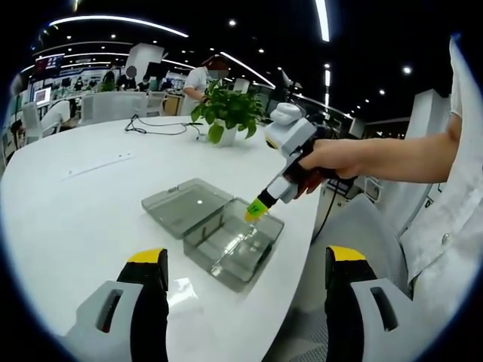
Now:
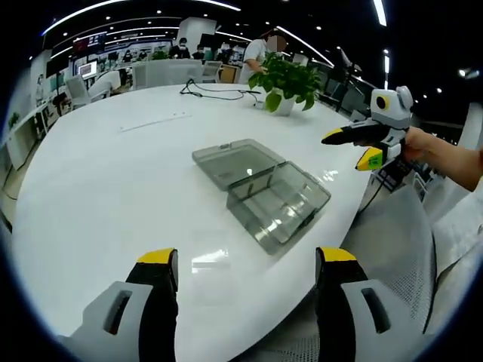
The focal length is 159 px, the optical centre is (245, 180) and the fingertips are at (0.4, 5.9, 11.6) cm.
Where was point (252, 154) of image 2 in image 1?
[200, 194]
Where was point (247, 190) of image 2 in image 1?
[201, 233]
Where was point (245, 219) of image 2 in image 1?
[205, 263]
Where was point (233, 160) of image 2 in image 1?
[182, 203]
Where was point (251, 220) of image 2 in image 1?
[211, 263]
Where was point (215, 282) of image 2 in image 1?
[193, 328]
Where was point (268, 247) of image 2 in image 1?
[234, 286]
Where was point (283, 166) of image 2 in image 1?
[232, 203]
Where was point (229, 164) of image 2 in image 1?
[179, 208]
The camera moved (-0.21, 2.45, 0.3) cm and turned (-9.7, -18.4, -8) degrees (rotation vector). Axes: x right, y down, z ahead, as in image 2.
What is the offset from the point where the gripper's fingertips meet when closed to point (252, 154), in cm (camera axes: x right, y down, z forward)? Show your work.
Same point in image 1: (200, 194)
Lens distortion: too large to triangulate
Depth by eye ≈ 35.0 cm
Right of the camera = (x - centre x) · depth / focal length = (252 - 245) · 35.0 / 159 = 1.5 cm
Down from the camera = (y - centre y) · depth / focal length = (154 - 180) · 35.0 / 159 = -5.7 cm
From the fingertips = (right, down, depth) - fingertips = (1.5, -5.7, 35.0) - (0.4, 5.9, 11.6) = (1.1, -11.6, 23.4) cm
Between the fingers? no
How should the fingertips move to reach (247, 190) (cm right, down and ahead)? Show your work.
Same point in image 1: (201, 233)
Lens distortion: too large to triangulate
Depth by eye ≈ 27.4 cm
Right of the camera ≈ 0.5 cm
Down from the camera ≈ 1.8 cm
From the fingertips = (right, down, depth) - fingertips = (0.5, 1.8, 27.4) - (0.4, 5.9, 11.6) = (0.1, -4.1, 15.8) cm
Between the fingers? no
